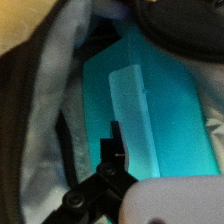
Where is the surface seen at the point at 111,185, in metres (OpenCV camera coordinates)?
(0.000, 0.033, 0.096)

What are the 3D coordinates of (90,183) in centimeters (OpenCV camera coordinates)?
(-1.0, 3.4, 10.3)

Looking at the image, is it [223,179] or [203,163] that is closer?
[223,179]

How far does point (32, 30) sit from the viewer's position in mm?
216

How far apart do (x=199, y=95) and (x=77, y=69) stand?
0.358ft

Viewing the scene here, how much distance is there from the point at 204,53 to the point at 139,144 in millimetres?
69

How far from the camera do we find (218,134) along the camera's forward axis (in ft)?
0.614

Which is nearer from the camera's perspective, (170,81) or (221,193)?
(221,193)

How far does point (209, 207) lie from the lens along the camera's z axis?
72mm

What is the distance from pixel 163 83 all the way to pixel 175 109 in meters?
0.021

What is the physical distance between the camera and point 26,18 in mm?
214

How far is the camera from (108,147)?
129 mm

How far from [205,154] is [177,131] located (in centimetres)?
3.2

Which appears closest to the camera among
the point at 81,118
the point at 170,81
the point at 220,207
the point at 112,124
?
the point at 220,207

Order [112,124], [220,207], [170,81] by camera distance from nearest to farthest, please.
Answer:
[220,207], [112,124], [170,81]

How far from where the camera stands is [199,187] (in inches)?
3.11

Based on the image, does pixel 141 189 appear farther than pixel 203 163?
No

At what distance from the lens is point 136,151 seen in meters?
0.154

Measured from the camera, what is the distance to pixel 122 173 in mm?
103

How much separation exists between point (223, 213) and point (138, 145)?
3.37 inches

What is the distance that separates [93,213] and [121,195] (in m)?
0.019

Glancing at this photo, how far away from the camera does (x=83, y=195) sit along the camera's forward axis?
0.316 feet

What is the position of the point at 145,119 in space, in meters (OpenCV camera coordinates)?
(0.023, 0.005, 0.153)
